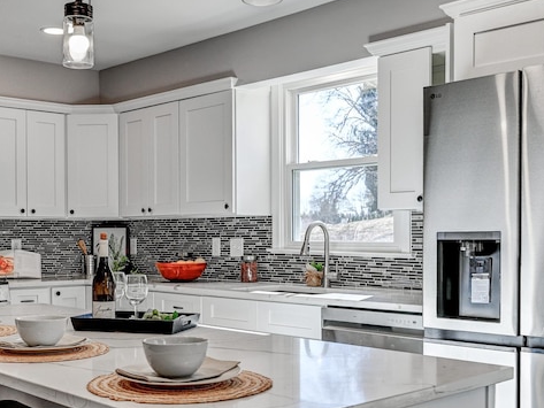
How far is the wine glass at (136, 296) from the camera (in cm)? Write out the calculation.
Opposite edges: (138, 273), (135, 318)
Real size ≈ 14.4 cm
Apparent size = sqrt((138 - 135)^2 + (318 - 273)^2) = 45 px
Focal length ≈ 740 px
Depth = focal length * real size / apparent size = 740 * 14.4 / 45 = 236.8 cm
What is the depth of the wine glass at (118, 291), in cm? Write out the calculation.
Opposite edges: (118, 271), (119, 311)
Real size ≈ 13.4 cm
Apparent size = sqrt((119 - 118)^2 + (311 - 271)^2) = 40 px
Depth = focal length * real size / apparent size = 740 * 13.4 / 40 = 247.9 cm
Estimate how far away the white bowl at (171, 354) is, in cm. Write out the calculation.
Opposite edges: (143, 349), (207, 349)
Real size ≈ 13.6 cm
Apparent size = 207 - 143 = 64 px
Depth = focal length * real size / apparent size = 740 * 13.6 / 64 = 157.2 cm
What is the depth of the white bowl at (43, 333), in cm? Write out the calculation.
Opposite edges: (17, 331), (66, 329)
Real size ≈ 13.8 cm
Apparent size = sqrt((66 - 17)^2 + (331 - 329)^2) = 49 px
Depth = focal length * real size / apparent size = 740 * 13.8 / 49 = 208.4 cm
